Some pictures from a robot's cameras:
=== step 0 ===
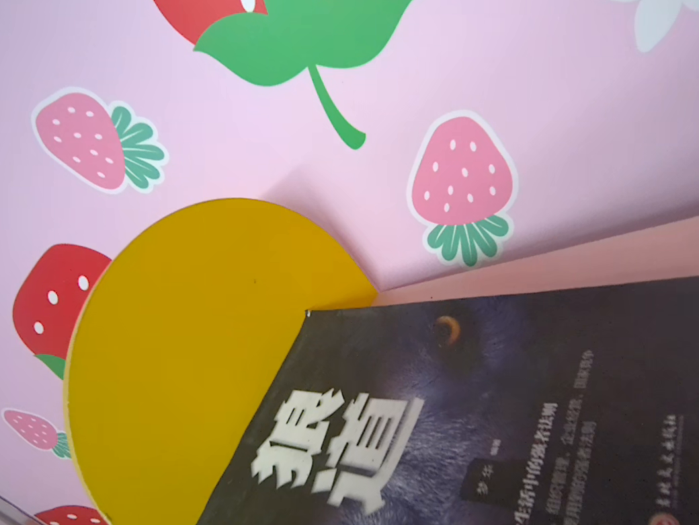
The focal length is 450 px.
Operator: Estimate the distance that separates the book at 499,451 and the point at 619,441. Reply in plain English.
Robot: The 3D distance between the book at 499,451 and the point at 619,441 comes to 0.036 m.
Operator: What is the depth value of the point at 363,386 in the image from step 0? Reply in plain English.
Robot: From the lens, the point at 363,386 in the image from step 0 is about 0.209 m away.
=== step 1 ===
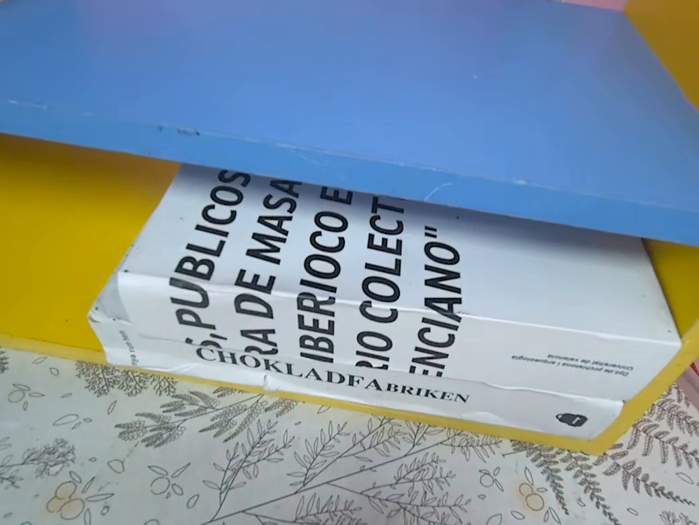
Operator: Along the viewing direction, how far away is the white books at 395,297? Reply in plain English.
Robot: The scene depth at the white books at 395,297 is 0.177 m.
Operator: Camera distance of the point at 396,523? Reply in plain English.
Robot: The distance from the camera to the point at 396,523 is 0.202 m.
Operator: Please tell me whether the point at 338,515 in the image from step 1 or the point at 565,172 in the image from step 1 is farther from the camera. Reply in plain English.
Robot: Measured from the camera, the farther of the point at 338,515 in the image from step 1 and the point at 565,172 in the image from step 1 is the point at 338,515 in the image from step 1.
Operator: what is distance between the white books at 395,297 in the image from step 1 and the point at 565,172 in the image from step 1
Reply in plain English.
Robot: The distance separating the white books at 395,297 in the image from step 1 and the point at 565,172 in the image from step 1 is roughly 0.073 m.
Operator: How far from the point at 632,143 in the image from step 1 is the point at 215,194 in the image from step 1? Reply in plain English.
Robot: The distance from the point at 215,194 in the image from step 1 to the point at 632,143 in the image from step 1 is 0.173 m.
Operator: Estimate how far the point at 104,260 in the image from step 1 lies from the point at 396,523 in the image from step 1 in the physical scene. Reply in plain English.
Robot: Straight-line distance, the point at 396,523 in the image from step 1 to the point at 104,260 in the image from step 1: 0.230 m.
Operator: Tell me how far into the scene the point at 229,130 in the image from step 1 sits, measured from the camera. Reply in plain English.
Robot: In camera coordinates, the point at 229,130 in the image from step 1 has a depth of 0.154 m.
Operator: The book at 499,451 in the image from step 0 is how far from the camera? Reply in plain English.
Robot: The range from the camera to the book at 499,451 in the image from step 0 is 0.142 m.
